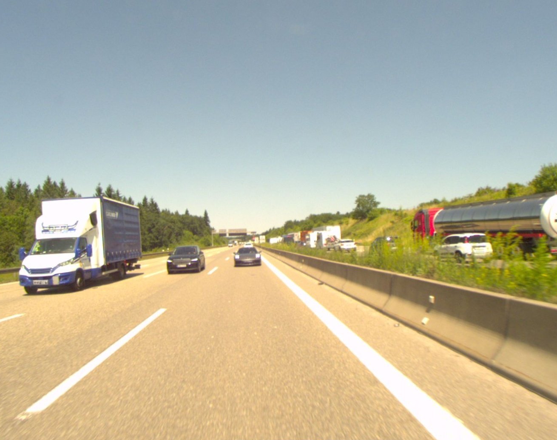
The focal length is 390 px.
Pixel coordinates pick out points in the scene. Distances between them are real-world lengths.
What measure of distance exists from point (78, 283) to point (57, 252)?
9.72 ft

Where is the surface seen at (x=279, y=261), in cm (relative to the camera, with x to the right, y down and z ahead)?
(-8, 350, 3193)

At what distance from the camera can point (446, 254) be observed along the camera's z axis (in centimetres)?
780

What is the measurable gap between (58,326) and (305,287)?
27.3ft

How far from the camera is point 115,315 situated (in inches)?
362

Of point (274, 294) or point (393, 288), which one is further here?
point (274, 294)

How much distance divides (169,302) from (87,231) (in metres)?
6.31

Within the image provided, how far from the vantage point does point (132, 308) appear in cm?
1013

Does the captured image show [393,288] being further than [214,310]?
No

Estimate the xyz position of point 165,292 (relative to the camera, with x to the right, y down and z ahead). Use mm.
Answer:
(-4177, 2645, 13643)

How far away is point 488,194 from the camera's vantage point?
61479 mm

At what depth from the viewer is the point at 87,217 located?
50.4 ft

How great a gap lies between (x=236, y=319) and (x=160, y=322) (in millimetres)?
1659

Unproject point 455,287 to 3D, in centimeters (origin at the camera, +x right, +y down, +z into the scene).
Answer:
(286, 113, 661)

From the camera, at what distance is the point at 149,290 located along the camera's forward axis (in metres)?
14.5

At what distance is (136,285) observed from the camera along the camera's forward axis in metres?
16.3

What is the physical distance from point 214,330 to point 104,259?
1087 centimetres

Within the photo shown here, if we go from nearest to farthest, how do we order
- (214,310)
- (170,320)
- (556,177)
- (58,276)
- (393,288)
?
(393,288) → (170,320) → (214,310) → (58,276) → (556,177)

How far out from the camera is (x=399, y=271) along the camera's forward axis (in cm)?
943

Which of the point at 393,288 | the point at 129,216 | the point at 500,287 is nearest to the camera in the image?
the point at 500,287

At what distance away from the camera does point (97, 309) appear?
1012cm

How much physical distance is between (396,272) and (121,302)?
7.95 metres

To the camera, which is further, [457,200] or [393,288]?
[457,200]
